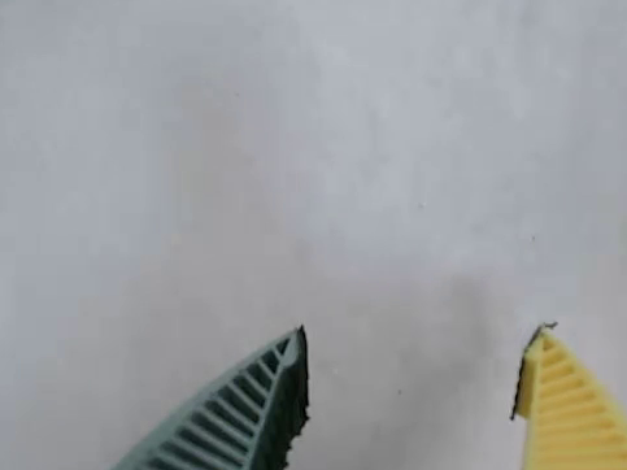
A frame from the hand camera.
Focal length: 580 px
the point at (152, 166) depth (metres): 0.213
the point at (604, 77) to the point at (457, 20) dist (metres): 0.049
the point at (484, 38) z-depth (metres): 0.186
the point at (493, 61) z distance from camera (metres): 0.183
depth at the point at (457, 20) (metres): 0.190
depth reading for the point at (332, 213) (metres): 0.187
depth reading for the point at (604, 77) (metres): 0.170
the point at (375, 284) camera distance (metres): 0.177
